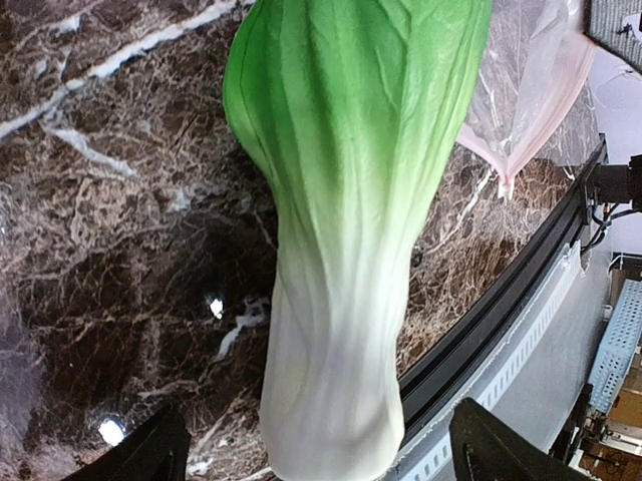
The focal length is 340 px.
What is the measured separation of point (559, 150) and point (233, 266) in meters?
0.39

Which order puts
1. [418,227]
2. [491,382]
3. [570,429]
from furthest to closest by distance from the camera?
[570,429]
[491,382]
[418,227]

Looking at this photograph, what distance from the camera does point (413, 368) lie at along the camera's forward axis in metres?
0.19

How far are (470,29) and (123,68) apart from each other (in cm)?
11.5

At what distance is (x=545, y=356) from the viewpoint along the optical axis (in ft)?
1.10

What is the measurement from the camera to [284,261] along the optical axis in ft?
0.33

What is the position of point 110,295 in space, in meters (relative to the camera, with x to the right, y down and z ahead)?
(-0.070, 0.019, 0.105)

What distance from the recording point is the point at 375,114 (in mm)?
80

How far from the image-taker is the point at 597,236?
419 mm

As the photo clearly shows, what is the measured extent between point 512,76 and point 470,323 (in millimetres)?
218

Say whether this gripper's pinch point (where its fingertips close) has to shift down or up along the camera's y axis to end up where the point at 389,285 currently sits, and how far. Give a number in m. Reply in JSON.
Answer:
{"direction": "up", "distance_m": 0.042}

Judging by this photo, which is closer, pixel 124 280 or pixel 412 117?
pixel 412 117

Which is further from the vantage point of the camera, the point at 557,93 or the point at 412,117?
the point at 557,93

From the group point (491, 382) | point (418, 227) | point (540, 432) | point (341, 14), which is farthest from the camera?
point (540, 432)

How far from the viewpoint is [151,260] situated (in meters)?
0.11

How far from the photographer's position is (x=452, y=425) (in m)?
0.09

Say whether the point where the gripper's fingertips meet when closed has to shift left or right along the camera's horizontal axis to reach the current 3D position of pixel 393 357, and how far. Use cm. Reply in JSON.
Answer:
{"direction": "right", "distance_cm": 2.3}

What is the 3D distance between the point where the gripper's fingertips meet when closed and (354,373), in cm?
1.9

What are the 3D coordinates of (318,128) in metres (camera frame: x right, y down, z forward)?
(0.002, -0.028, 0.082)

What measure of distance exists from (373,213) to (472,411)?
0.06 meters

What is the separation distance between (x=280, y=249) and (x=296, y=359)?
0.113 ft

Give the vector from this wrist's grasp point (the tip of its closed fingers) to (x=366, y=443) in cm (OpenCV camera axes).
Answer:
(1.5, 1.1, 0.5)

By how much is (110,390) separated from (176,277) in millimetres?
51

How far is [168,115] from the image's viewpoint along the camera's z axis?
111 millimetres

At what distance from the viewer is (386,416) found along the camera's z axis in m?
0.10

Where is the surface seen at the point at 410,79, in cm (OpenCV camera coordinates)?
(2.4, -4.0, 7.7)

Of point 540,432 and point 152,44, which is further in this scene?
point 540,432
